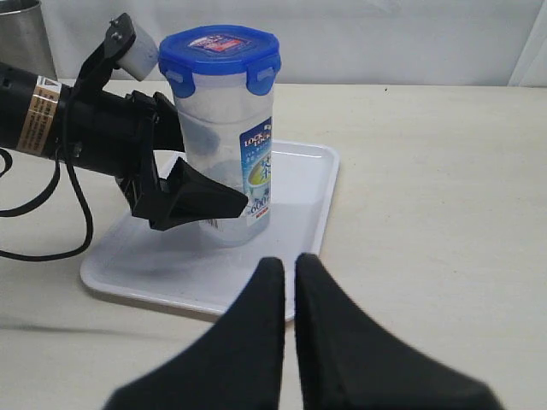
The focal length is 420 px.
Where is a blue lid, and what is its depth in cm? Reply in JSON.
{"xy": [209, 50], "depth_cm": 27.9}
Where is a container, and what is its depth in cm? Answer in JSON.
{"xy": [220, 68], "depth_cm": 26.5}
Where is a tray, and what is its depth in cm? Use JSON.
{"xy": [173, 268], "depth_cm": 37.8}
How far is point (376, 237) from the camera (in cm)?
40.8
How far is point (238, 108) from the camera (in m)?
0.289
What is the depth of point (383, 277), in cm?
36.7
